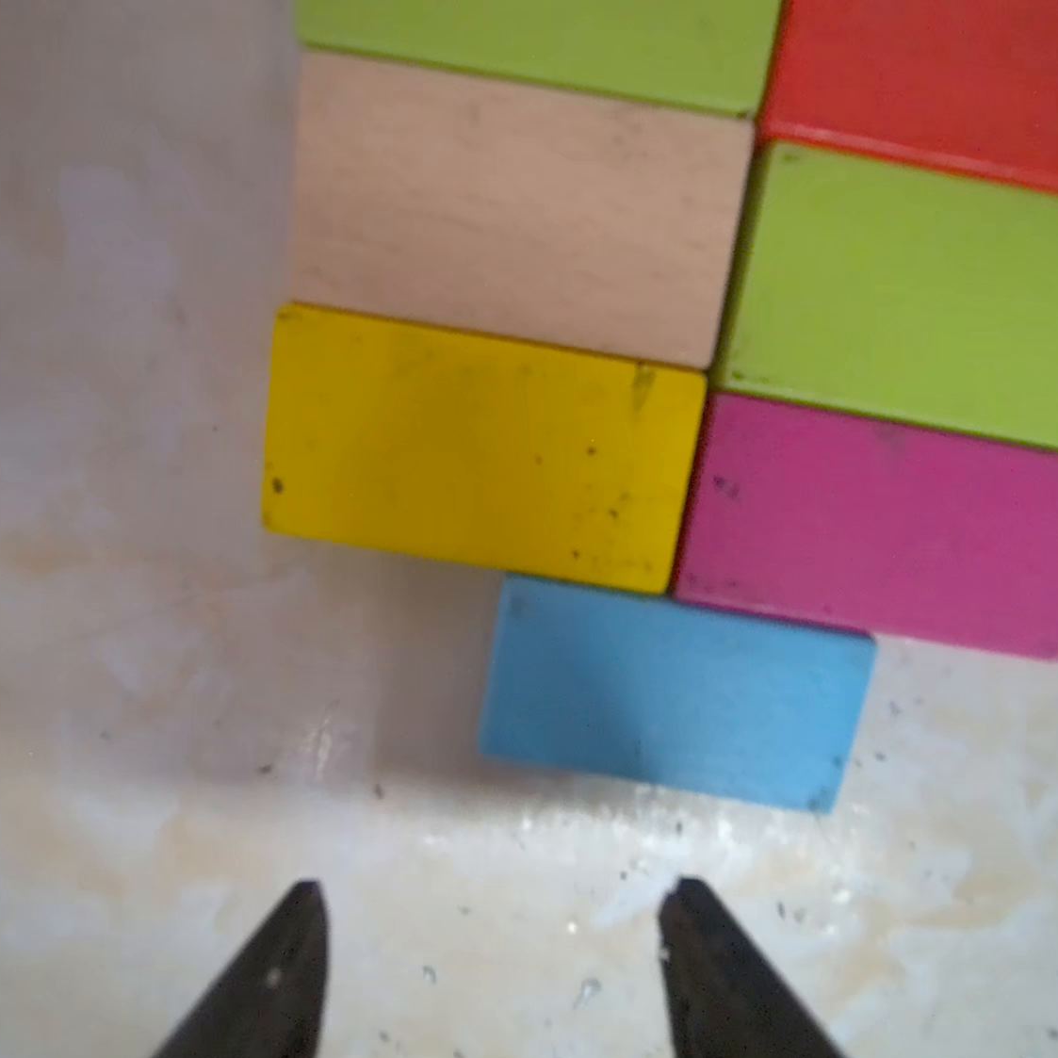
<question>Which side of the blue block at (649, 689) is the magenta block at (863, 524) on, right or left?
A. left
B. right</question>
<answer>B</answer>
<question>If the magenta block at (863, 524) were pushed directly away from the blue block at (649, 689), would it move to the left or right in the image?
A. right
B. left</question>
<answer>A</answer>
